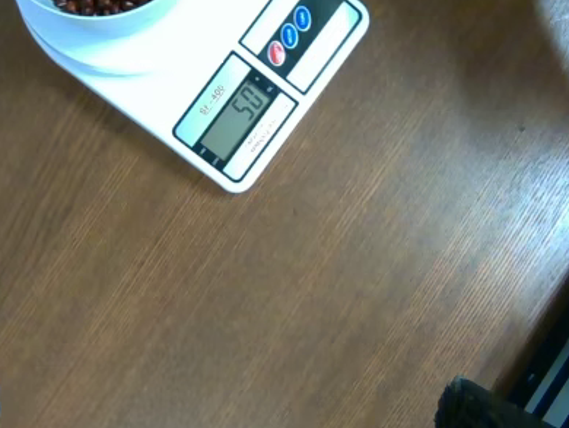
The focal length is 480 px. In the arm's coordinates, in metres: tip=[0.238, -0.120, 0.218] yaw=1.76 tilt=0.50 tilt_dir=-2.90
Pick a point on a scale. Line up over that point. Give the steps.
Scale: pixel (215, 76)
Going straight down, the gripper lands at: (233, 298)
Offset right in the picture ≈ -0.013 m
Offset up in the picture ≈ 0.144 m
Picture right, in the arm's axes = (cos(yaw), sin(yaw)) = (cos(1.76), sin(1.76)) = (-0.188, 0.982)
Picture up, in the arm's axes = (-sin(yaw), cos(yaw)) = (-0.982, -0.188)
Move = offset right × picture right + offset up × picture up = -0.013 × (-0.188, 0.982) + 0.144 × (-0.982, -0.188) = (-0.139, -0.040) m
New position = tip + move = (0.238, -0.120) + (-0.139, -0.040) = (0.099, -0.160) m
Distance to move = √((-0.139)² + (-0.040)²) = 0.145 m
Already lined up (within 0.02 m)? 0.145 ≥ 0.02, so no
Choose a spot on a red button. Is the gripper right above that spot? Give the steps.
Red button: pixel (276, 50)
Going straight down, the gripper lands at: (233, 298)
Offset right in the picture ≈ 0.027 m
Offset up in the picture ≈ 0.163 m
Picture right, in the arm's axes = (cos(yaw), sin(yaw)) = (cos(1.76), sin(1.76)) = (-0.188, 0.982)
Picture up, in the arm's axes = (-sin(yaw), cos(yaw)) = (-0.982, -0.188)
Move = offset right × picture right + offset up × picture up = 0.027 × (-0.188, 0.982) + 0.163 × (-0.982, -0.188) = (-0.165, -0.004) m
New position = tip + move = (0.238, -0.120) + (-0.165, -0.004) = (0.073, -0.124) m
Distance to move = √((-0.165)² + (-0.004)²) = 0.165 m
Lined up (within 0.02 m)? 0.165 ≥ 0.02, so no
